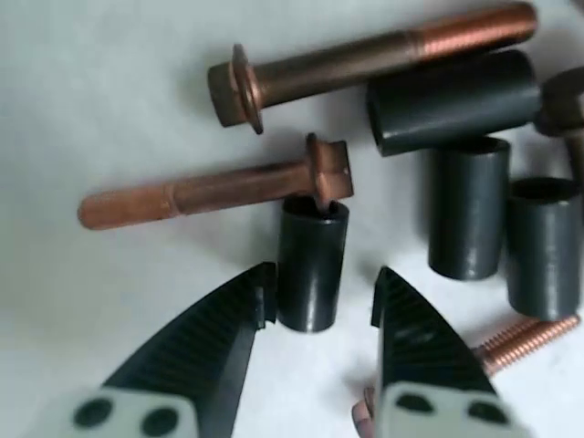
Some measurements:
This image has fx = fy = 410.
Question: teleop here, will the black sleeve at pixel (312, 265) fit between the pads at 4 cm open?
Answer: yes

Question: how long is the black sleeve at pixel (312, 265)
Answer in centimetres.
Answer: 4.4 cm

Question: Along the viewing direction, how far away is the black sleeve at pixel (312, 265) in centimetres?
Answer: 13.2 cm

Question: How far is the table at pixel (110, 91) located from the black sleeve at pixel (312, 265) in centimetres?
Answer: 8.8 cm

